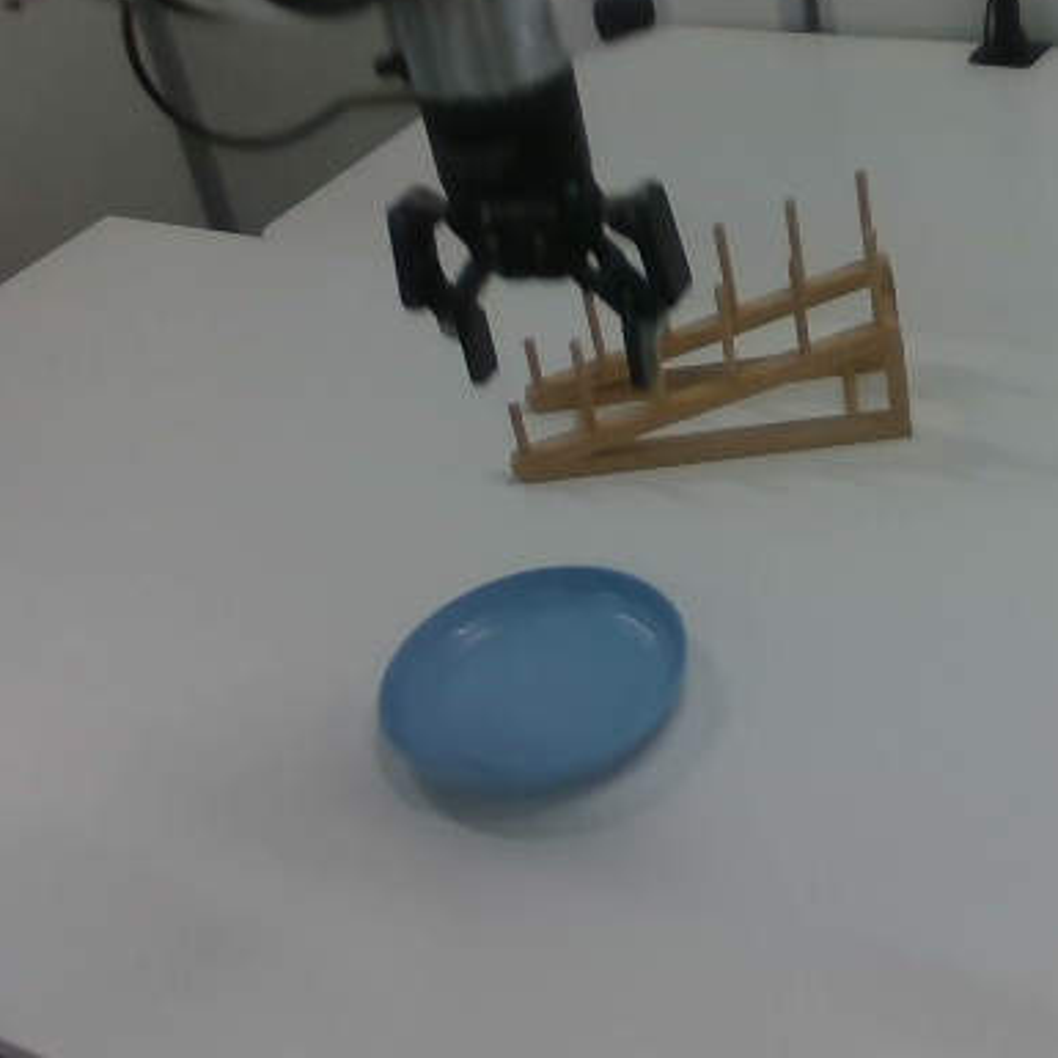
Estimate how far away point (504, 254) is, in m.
0.830
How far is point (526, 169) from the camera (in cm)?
77.9
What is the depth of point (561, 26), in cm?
75.8
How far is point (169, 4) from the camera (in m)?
0.718
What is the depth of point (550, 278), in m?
0.835
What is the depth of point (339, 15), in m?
0.681
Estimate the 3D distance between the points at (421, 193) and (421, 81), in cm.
10.1
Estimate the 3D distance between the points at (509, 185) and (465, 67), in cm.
6.1
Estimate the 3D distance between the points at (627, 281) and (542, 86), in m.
0.109
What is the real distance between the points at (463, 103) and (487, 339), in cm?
14.1
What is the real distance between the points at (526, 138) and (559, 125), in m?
0.018
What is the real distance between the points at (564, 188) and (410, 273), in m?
0.103
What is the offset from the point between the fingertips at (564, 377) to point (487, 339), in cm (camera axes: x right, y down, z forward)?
-4.2, -2.0, 0.9
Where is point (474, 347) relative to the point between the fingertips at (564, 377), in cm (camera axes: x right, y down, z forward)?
-4.7, -1.6, -0.5
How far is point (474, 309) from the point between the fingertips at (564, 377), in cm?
5.9
